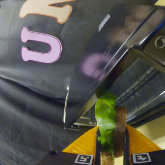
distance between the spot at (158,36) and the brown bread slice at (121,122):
10.8 centimetres
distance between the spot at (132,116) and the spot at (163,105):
10.4 centimetres
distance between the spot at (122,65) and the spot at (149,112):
19.7 centimetres
